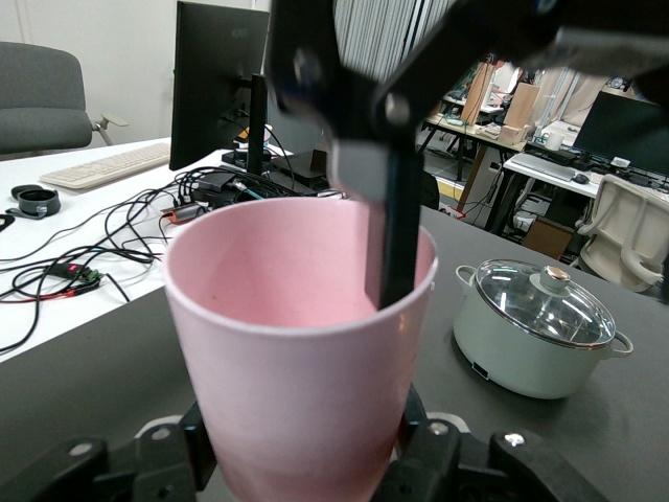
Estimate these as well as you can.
estimated 3D distance, the pot near (530, 329) to the pink cup near (300, 371):
62.0 cm
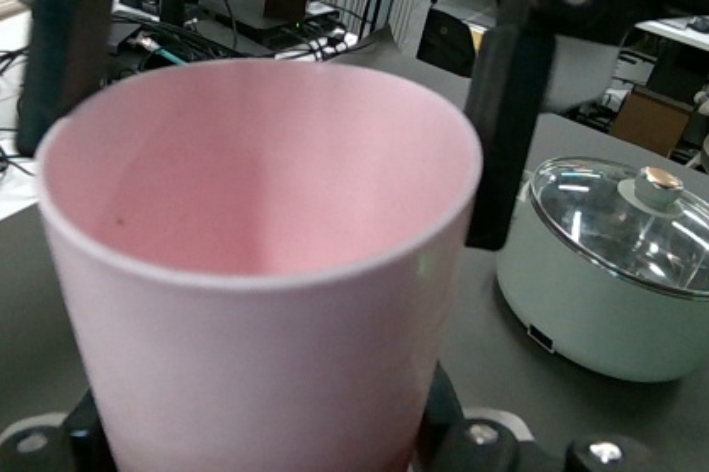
estimated 3D distance, the white pot near (625, 272) to the pink cup near (255, 221):
57.5 cm
